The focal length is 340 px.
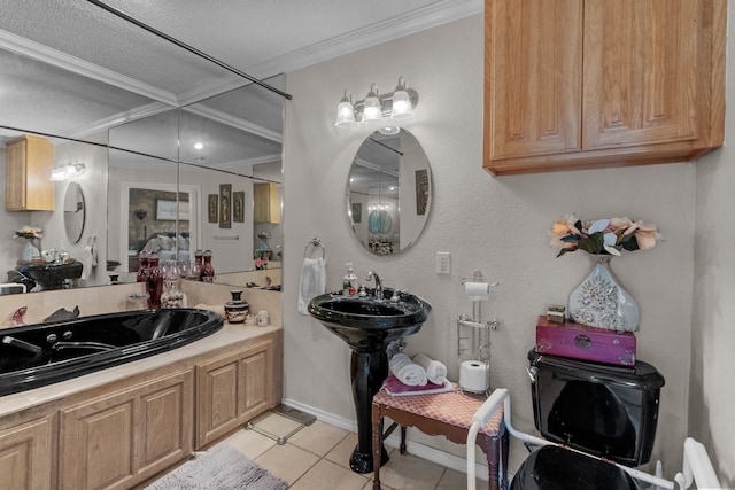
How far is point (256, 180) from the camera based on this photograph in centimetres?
282

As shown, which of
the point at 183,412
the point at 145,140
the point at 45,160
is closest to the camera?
the point at 183,412

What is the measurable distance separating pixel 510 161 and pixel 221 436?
91.0 inches

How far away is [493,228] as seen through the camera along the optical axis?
184cm

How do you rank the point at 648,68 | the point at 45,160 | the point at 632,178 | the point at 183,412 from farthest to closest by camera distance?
the point at 45,160
the point at 183,412
the point at 632,178
the point at 648,68

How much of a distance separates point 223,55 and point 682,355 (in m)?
3.19

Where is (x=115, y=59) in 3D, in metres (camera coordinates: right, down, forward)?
(-1.85, -1.36, 2.52)

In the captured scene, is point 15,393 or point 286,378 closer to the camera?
point 15,393

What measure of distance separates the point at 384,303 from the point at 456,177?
83 cm

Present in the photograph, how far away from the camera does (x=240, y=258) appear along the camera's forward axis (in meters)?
2.91

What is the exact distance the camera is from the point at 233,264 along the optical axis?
294 centimetres

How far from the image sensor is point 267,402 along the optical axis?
251 centimetres

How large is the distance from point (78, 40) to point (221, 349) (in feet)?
7.39

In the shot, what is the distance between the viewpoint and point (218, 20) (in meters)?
2.10

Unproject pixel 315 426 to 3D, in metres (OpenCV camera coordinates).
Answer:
(-0.36, 1.26, 2.38)

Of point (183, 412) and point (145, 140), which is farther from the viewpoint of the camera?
point (145, 140)

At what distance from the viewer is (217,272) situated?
303 centimetres

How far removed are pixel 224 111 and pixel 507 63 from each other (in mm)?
2371

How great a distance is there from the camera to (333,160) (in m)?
2.40

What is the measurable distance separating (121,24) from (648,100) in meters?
2.84

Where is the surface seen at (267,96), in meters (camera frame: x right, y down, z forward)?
(-0.79, -1.16, 2.69)

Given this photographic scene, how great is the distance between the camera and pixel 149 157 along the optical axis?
3010 mm
